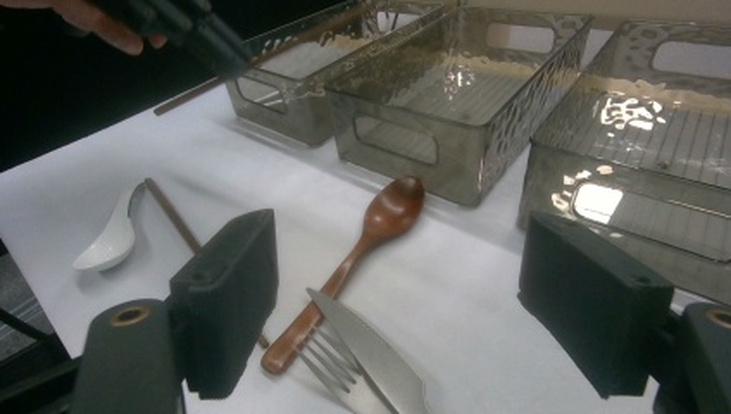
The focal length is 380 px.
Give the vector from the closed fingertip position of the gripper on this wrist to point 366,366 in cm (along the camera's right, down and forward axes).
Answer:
(-0.8, 8.2, 9.6)

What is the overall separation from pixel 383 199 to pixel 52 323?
258 millimetres

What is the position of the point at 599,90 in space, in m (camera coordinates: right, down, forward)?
(0.237, -0.118, 0.377)

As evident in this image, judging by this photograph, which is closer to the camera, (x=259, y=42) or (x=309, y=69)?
(x=259, y=42)

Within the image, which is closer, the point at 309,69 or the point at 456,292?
the point at 456,292

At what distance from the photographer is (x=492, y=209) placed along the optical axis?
302 millimetres

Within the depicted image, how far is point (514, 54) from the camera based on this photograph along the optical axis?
45.8 cm

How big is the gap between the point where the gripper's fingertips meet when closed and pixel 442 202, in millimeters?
209

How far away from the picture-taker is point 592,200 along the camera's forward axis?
0.951 ft

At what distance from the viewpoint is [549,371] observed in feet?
0.67

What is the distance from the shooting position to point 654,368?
0.218 feet

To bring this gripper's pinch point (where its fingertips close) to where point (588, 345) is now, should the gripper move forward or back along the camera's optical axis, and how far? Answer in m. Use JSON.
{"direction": "back", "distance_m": 0.037}

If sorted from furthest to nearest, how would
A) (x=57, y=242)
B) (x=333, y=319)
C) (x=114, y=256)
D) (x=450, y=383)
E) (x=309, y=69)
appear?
(x=309, y=69) > (x=57, y=242) > (x=114, y=256) > (x=333, y=319) > (x=450, y=383)

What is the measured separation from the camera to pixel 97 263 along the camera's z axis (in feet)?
0.98

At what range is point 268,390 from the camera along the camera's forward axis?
0.21 meters

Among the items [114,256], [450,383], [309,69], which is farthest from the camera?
[309,69]

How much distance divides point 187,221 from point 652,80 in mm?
482

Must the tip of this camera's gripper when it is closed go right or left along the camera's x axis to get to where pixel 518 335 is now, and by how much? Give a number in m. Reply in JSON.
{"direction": "right", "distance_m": 0.082}

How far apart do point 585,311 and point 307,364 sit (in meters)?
0.18

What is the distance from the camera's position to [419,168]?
1.012ft

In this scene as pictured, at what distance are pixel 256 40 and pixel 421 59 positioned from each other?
0.20 meters

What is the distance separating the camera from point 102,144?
46.0cm

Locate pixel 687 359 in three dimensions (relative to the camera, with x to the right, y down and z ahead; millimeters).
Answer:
(50, 24, 58)

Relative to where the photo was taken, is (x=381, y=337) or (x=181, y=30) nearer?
(x=381, y=337)

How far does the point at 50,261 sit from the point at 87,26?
0.669 ft

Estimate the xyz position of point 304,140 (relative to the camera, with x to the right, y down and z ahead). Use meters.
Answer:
(-0.065, -0.072, 0.403)

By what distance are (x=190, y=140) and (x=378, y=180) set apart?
0.809 ft
